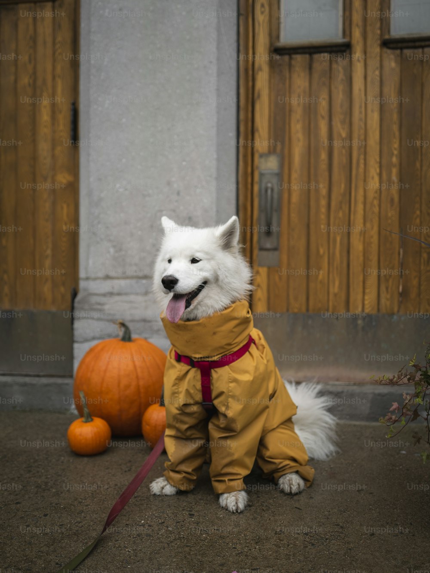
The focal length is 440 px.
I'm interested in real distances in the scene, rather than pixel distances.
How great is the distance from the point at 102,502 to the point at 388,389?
2434 mm

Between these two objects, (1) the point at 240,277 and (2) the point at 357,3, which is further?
(2) the point at 357,3

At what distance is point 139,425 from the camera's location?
339 cm

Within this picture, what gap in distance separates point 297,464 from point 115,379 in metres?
1.45

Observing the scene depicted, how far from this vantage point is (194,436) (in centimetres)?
246

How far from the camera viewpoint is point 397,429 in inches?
136

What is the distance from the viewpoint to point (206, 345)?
2.35m

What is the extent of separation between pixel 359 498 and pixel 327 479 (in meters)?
0.27

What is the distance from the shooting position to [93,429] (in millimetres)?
3000

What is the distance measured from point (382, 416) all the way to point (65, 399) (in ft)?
9.07

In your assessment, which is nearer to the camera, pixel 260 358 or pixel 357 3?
pixel 260 358

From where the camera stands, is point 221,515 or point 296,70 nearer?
point 221,515

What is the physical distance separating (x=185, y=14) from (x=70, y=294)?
8.83ft

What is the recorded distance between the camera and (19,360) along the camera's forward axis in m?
4.26

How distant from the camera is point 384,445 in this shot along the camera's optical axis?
3180 mm

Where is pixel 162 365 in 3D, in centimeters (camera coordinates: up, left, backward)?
(-62, 41, -350)

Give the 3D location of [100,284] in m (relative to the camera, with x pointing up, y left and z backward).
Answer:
(0.02, 1.02, -3.97)

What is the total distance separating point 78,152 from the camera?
13.7 ft

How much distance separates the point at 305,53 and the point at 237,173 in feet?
3.93

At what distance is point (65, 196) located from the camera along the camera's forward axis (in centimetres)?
422

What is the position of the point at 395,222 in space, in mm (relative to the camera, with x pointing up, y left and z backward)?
(558, -1565, -3830)
